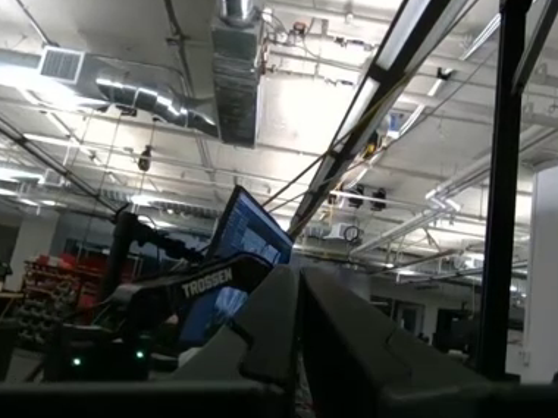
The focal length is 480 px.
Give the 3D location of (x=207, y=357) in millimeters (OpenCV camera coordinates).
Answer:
(-10, 20, 65)

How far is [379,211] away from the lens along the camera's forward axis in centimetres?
532.7

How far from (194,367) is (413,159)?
4.642 metres

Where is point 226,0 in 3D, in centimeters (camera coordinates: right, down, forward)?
(-29.2, -115.7, 260.4)

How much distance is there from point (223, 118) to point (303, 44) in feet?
3.114

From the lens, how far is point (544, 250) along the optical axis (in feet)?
11.886

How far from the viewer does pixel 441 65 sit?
3205mm

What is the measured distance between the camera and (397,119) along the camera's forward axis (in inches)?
149.56

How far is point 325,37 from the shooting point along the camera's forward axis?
10.114 feet

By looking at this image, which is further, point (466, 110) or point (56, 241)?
point (56, 241)

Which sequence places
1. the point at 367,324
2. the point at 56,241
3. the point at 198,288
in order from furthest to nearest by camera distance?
the point at 56,241, the point at 198,288, the point at 367,324

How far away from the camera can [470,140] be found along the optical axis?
3.980 meters

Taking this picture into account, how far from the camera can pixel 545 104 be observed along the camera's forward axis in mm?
3374

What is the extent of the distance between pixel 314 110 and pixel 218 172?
181.1cm

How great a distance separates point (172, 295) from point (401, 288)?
15.886 feet

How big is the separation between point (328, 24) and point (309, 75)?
0.452m

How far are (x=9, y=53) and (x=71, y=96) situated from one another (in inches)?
21.88

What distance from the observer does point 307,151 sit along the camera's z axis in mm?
4754

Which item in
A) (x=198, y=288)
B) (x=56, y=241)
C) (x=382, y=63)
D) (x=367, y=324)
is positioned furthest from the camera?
(x=56, y=241)

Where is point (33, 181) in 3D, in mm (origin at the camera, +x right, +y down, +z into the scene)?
(-2738, -311, 5132)

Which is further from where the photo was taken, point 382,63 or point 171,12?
point 171,12

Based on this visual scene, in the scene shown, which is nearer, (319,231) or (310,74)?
(310,74)

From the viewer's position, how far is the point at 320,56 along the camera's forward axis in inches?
129.60
